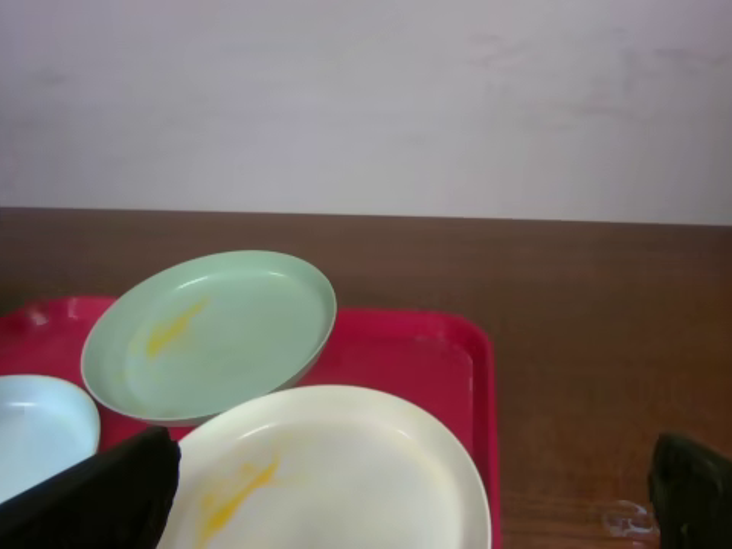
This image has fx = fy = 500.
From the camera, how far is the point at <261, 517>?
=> The estimated depth of the point at <261, 517> from the camera is 27.4 centimeters.
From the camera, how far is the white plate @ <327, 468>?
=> The estimated depth of the white plate @ <327, 468> from the camera is 29.6 centimeters.
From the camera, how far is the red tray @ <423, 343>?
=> The estimated depth of the red tray @ <423, 343> from the camera is 40.1 centimeters.
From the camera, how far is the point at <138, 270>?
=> The estimated depth of the point at <138, 270> from the camera is 55.3 centimeters.
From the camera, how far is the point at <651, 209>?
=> The estimated depth of the point at <651, 209> from the camera is 57.2 centimeters.
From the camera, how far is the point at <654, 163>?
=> The estimated depth of the point at <654, 163> from the camera is 54.5 centimeters.
